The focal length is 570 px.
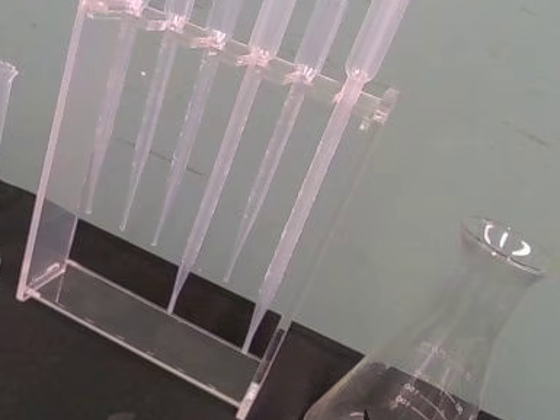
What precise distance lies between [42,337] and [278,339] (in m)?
0.134

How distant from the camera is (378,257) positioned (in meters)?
0.672

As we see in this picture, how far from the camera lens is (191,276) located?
1.392 ft

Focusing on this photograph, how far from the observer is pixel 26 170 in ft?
2.495

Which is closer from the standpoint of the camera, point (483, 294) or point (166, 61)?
point (483, 294)

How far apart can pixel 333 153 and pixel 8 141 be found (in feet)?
2.034

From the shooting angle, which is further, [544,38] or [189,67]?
[189,67]

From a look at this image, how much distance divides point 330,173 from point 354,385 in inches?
4.35

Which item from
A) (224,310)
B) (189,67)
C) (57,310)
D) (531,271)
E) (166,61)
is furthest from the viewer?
(189,67)

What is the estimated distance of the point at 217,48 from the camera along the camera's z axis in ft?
0.898

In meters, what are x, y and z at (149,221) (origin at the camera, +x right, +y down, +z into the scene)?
(-0.160, 0.014, 0.687)

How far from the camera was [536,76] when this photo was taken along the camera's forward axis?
0.581 meters

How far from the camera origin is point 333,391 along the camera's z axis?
0.314 metres

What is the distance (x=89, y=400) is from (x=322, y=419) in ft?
0.406

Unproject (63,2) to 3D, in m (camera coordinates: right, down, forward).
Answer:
(-0.261, -0.251, 0.671)

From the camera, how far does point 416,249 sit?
0.659m

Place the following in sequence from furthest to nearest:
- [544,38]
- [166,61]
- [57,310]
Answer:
[544,38] → [57,310] → [166,61]

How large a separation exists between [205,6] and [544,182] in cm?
40.0

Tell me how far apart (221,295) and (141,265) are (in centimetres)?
6.3

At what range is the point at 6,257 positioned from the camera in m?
0.362

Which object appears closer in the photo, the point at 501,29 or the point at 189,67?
the point at 501,29

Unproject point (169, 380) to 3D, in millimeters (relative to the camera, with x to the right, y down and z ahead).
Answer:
(-63, 98, 321)

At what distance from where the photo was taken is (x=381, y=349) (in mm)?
299
